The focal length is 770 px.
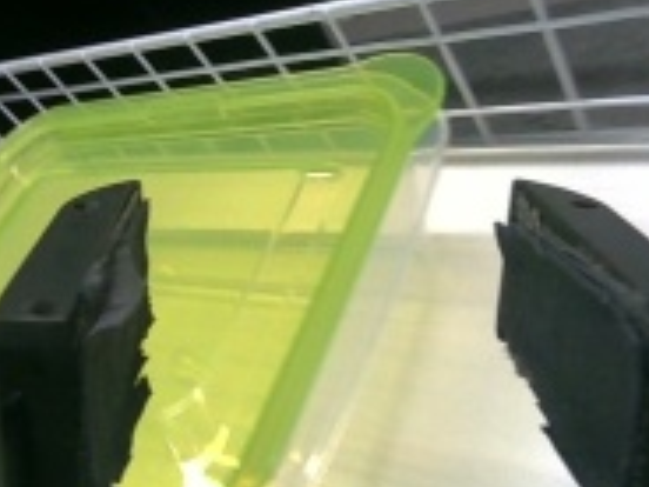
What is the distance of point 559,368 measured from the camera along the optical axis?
3.58 inches

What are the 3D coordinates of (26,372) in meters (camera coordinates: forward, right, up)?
(0.071, -0.028, -0.012)

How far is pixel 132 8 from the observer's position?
1469 mm

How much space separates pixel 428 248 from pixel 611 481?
121 millimetres

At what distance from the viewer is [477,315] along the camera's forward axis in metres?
0.180

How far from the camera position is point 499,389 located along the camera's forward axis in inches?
6.54

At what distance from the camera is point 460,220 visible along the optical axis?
201 mm

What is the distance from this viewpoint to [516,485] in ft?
0.498

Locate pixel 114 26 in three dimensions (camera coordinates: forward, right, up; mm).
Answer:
(1439, -409, 422)

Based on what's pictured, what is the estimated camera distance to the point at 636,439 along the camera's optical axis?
0.076m

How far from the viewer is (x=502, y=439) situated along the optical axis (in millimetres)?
159
